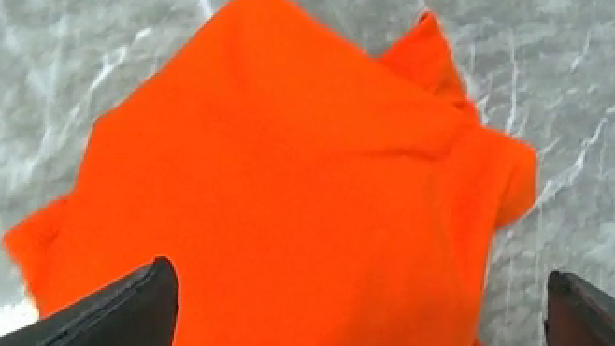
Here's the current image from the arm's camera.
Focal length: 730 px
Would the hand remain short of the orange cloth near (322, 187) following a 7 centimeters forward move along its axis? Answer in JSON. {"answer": true}
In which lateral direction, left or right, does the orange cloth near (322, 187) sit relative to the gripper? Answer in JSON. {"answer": "left"}
